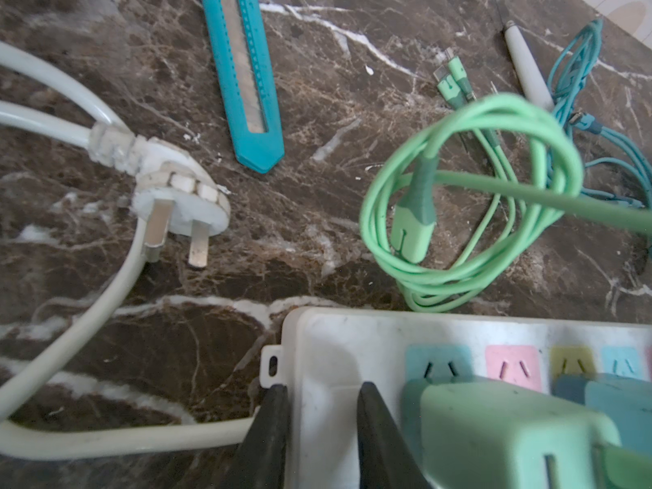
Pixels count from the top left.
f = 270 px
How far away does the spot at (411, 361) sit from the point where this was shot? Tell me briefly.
In camera coordinates, the spot at (411, 361) has a depth of 10.7 cm.
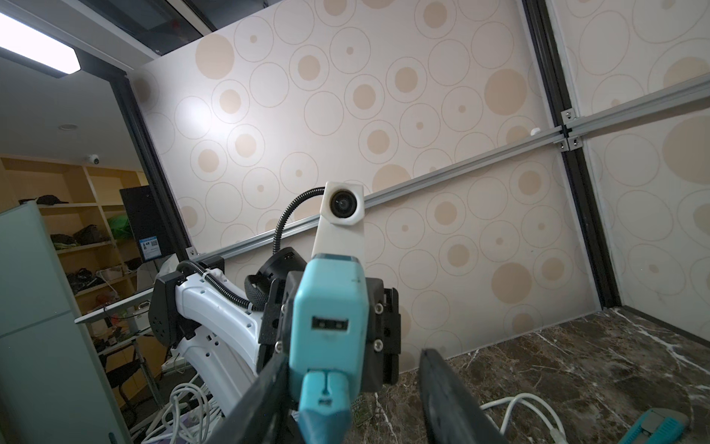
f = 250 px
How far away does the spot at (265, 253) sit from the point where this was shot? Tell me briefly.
In camera coordinates, the spot at (265, 253) has a depth of 69.8 cm.
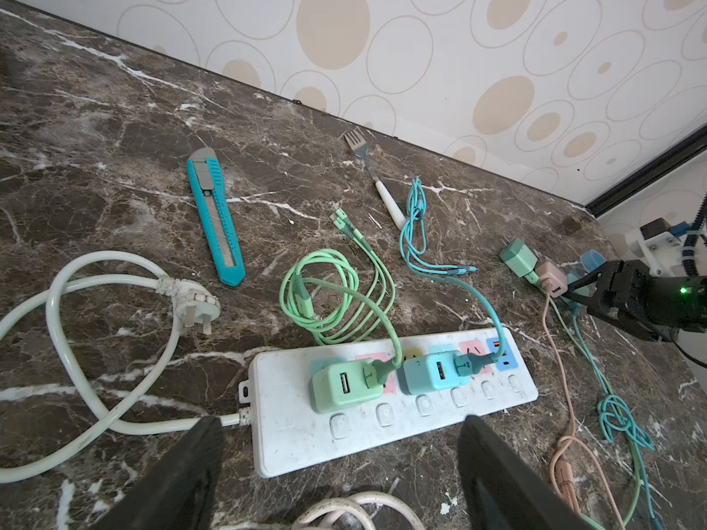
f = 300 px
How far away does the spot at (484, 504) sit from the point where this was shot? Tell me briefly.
In camera coordinates, the spot at (484, 504) has a depth of 8.2 cm.
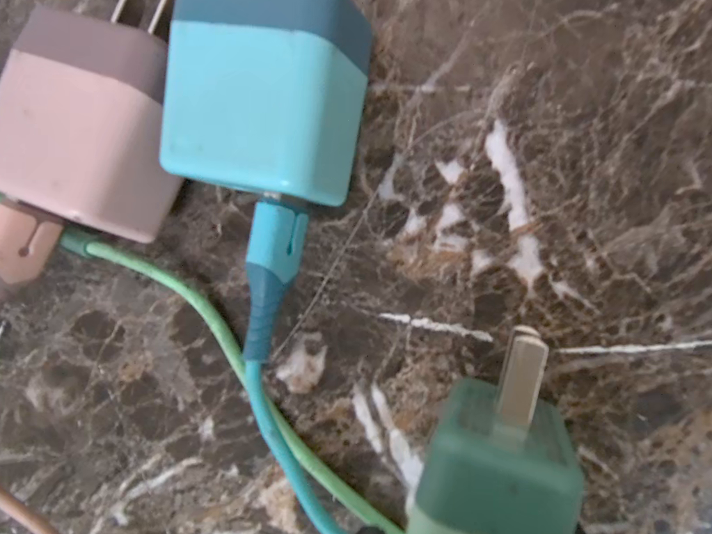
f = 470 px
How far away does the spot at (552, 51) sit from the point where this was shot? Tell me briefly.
In camera coordinates, the spot at (552, 51) has a depth of 10.9 cm.
